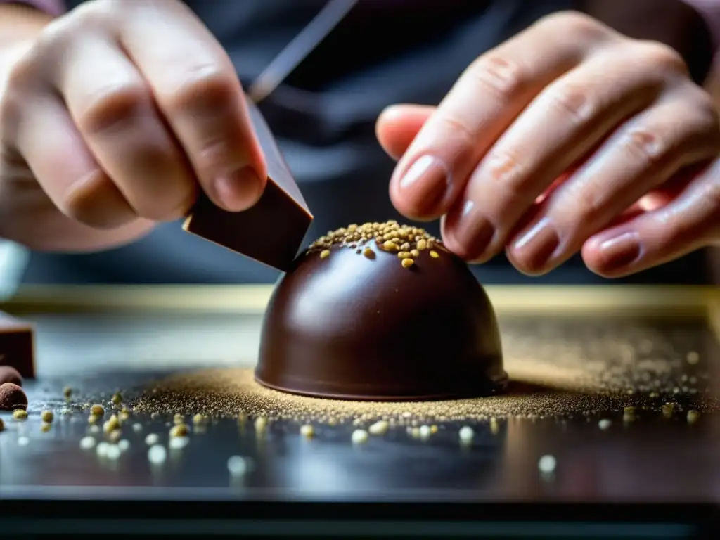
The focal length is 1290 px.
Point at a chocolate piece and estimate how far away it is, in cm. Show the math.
Location: (380, 321)
Edge pixels: (266, 315), (497, 328)
Span in the image = sqrt((497 - 266)**2 + (328 - 315)**2) = 231 px
Physical span ~ 5.9 cm
Depth = focal length * physical span / span in the image = 1290 * 5.9 / 231 = 32.9 cm
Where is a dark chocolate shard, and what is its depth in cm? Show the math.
Location: (265, 217)
Edge pixels: (245, 255), (269, 128)
Span in the image = sqrt((269 - 245)**2 + (255 - 128)**2) = 129 px
Physical span ~ 3.4 cm
Depth = focal length * physical span / span in the image = 1290 * 3.4 / 129 = 34.0 cm
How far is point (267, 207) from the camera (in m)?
0.334
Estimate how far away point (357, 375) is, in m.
0.323
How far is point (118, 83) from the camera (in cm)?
30.8
